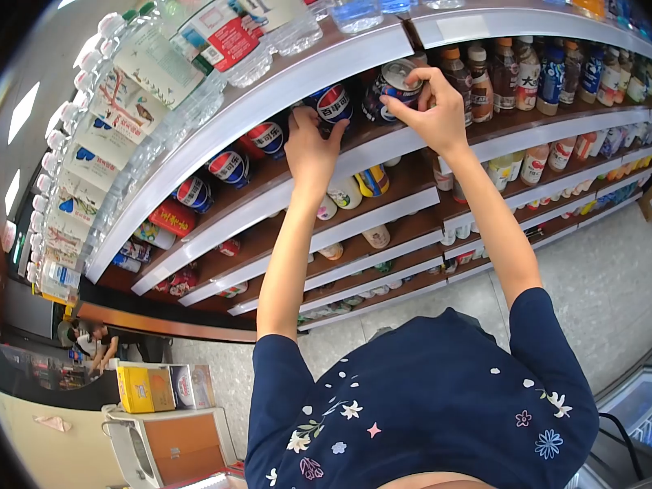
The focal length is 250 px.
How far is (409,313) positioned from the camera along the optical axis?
1.415 metres

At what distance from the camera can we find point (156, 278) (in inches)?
23.25

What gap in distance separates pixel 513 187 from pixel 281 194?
68.3 centimetres

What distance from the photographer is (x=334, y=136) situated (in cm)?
33.8

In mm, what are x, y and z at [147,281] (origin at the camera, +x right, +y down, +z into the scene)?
(-545, 100, 610)

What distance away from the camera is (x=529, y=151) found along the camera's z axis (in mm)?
469

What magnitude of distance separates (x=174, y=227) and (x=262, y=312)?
0.287 metres

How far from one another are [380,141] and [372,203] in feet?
0.720

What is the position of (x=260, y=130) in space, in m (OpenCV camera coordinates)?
(-0.107, -0.183, 0.362)

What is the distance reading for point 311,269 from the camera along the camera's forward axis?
908 millimetres

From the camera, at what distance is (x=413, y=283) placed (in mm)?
1265

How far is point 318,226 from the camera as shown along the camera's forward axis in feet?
1.948

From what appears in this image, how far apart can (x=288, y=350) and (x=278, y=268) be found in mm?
113

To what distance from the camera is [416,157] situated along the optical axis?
1.755 ft

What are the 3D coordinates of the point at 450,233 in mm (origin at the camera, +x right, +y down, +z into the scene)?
(469, -48, 859)

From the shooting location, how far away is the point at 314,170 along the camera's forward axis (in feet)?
1.042
